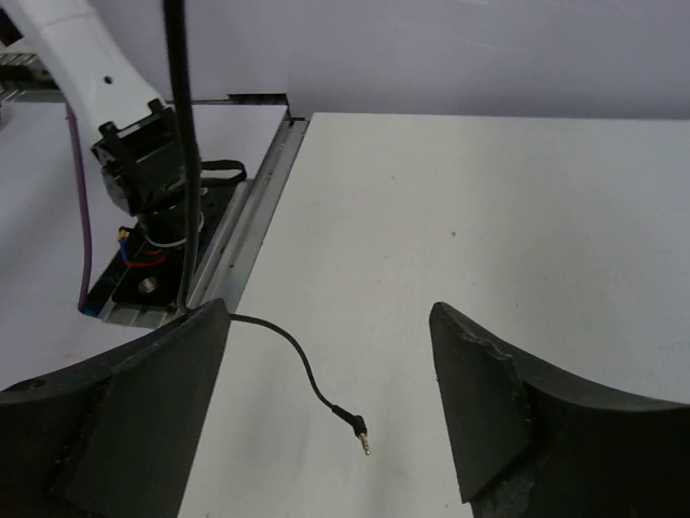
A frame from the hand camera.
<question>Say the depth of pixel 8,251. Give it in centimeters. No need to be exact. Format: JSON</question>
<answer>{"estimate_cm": 49}</answer>
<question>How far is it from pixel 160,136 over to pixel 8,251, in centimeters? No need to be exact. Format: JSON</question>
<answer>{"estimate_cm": 28}</answer>
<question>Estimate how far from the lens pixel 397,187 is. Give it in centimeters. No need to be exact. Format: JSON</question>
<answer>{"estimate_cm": 52}</answer>
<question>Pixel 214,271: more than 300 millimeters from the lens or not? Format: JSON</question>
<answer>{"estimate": true}</answer>
